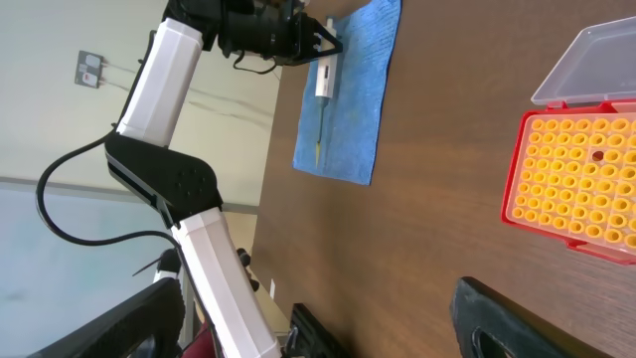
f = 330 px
the tip box at x=596, y=157 horizontal offset from tool tip:
16.9 cm to the right.
the tip box at x=596, y=157 ahead of fingertips along the approach axis:
11.1 cm.
